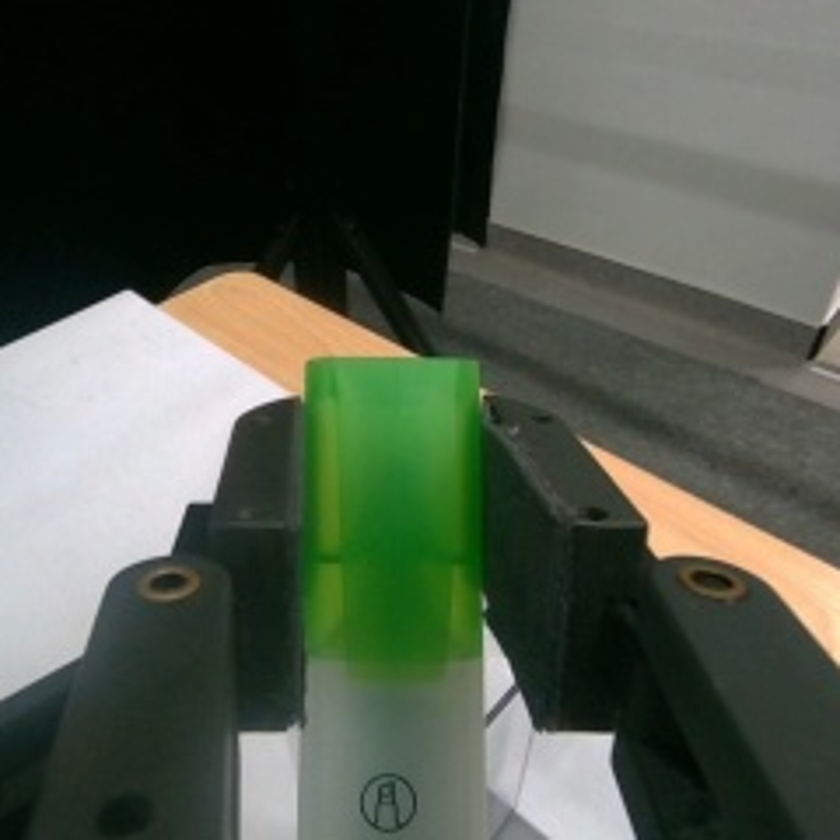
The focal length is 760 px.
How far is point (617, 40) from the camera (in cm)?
149.6
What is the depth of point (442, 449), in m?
0.090
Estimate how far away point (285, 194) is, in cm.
143.5
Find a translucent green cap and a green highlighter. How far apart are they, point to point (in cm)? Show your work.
Translucent green cap: pixel (390, 554), depth ~ 8.7 cm
Green highlighter: pixel (393, 673), depth ~ 8.2 cm
Gap in the image plane ~ 1.2 cm
Depth gap = 8.7 - 8.2 = 0.5 cm
Total distance = sqrt(gap in the image plane**2 + depth gap**2) = sqrt(1.2**2 + 0.5**2) = 1.3 cm
